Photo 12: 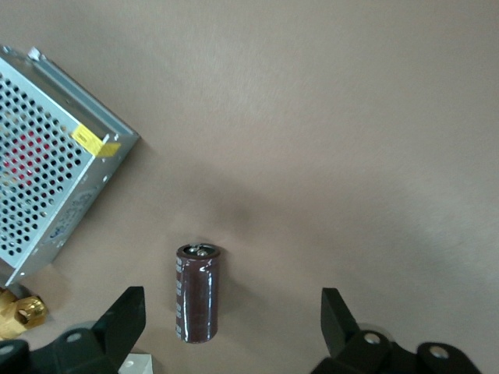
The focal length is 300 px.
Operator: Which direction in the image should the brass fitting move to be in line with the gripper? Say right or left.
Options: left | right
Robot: right
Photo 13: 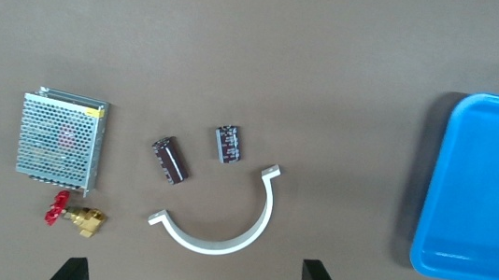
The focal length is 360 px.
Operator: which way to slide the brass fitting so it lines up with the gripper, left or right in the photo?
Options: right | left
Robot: right
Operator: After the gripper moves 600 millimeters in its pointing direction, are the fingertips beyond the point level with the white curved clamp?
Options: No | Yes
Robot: Yes
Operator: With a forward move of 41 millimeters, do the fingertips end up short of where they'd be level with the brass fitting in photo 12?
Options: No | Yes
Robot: Yes
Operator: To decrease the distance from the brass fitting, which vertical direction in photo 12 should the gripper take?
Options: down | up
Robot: down
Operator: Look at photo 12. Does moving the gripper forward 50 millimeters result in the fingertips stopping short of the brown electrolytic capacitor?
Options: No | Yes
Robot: No
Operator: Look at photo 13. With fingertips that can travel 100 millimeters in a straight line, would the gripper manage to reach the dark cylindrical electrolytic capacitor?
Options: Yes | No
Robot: No
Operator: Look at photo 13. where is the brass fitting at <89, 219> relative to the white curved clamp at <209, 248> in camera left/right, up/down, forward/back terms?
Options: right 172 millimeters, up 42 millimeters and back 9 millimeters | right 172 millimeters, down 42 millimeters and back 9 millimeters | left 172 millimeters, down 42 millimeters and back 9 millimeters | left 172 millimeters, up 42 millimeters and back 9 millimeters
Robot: left 172 millimeters, up 42 millimeters and back 9 millimeters
